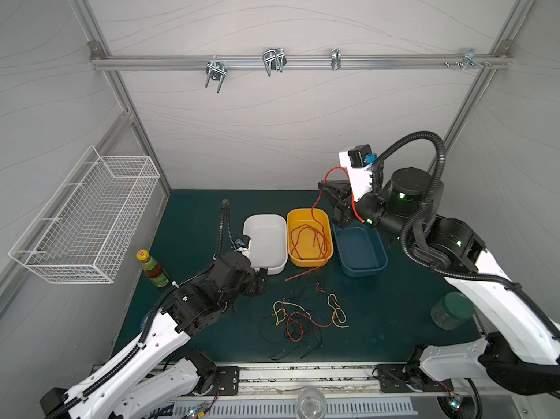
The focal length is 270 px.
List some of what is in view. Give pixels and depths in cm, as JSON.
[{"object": "tangled cable pile", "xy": [297, 320], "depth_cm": 85.0}, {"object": "white wire basket", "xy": [84, 233], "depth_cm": 69.0}, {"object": "clear glass cup front", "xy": [310, 403], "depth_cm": 64.8}, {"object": "sauce bottle yellow cap", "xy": [153, 271], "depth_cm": 85.0}, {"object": "metal clamp small", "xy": [336, 62], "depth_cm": 79.5}, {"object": "metal bracket", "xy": [469, 57], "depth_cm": 78.3}]
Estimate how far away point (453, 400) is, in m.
0.737
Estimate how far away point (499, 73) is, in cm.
84.9
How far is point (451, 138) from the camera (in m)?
1.044
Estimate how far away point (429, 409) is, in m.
0.713
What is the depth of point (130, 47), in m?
0.816
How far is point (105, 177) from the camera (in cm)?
78.9
